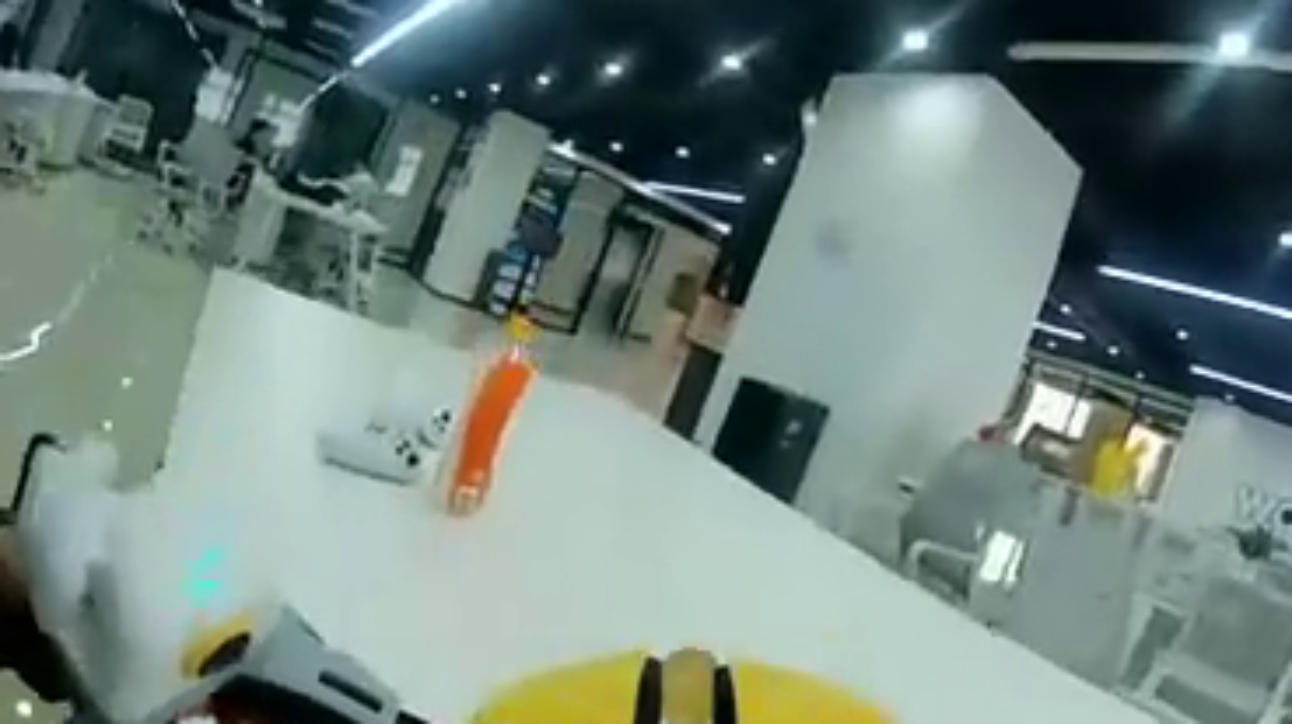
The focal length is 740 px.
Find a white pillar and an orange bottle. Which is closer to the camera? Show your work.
White pillar: pixel (901, 285), depth ≈ 310.2 cm
Orange bottle: pixel (502, 386), depth ≈ 80.3 cm
Depths: 80.3 < 310.2
Answer: orange bottle
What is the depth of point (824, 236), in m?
3.513
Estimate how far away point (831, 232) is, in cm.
348.2
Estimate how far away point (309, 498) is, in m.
0.660
